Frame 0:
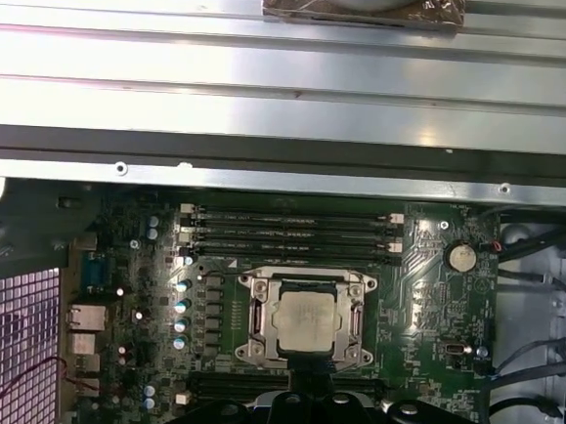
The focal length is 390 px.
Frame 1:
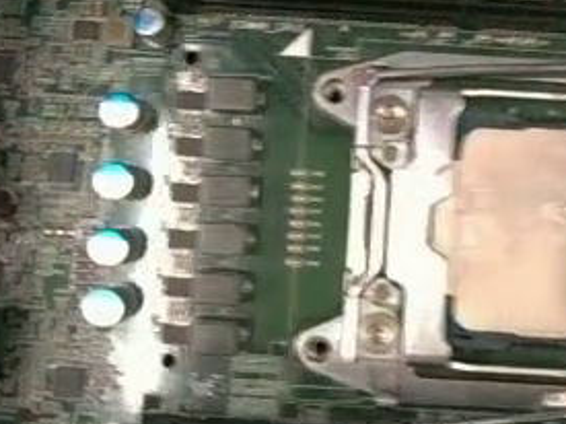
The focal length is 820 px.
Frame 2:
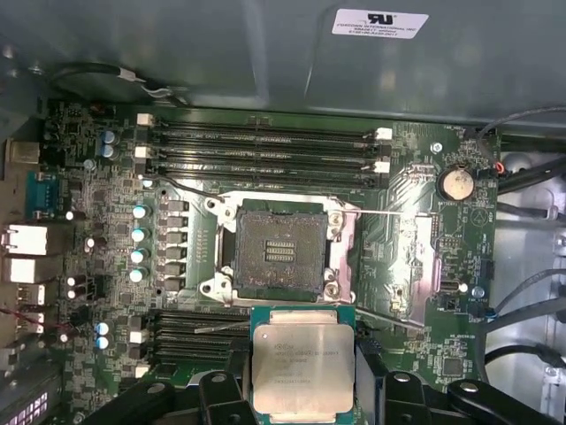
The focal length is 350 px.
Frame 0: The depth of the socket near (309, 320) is 0.28 m.
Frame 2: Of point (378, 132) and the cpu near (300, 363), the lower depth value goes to the cpu near (300, 363).
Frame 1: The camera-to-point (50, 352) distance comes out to 0.19 m.
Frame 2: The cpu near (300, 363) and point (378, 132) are 0.14 m apart.
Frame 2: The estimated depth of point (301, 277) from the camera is 0.23 m.
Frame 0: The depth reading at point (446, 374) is 0.29 m.
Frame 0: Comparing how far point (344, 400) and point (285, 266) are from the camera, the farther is point (285, 266).
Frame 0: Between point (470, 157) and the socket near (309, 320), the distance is 0.18 m.
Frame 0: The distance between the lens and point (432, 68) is 0.32 m.
